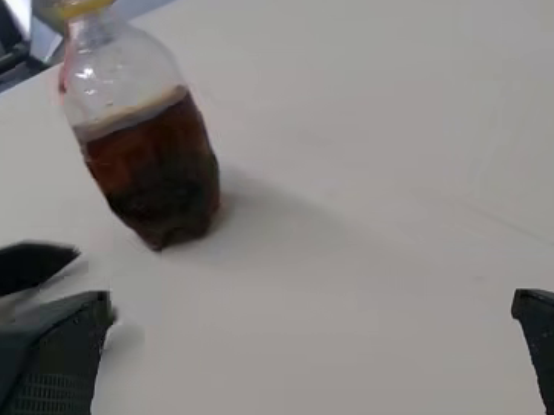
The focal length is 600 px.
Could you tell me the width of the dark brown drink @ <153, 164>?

It's about 0.065 m across.

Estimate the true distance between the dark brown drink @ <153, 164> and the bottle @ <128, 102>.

approx 0.036 m

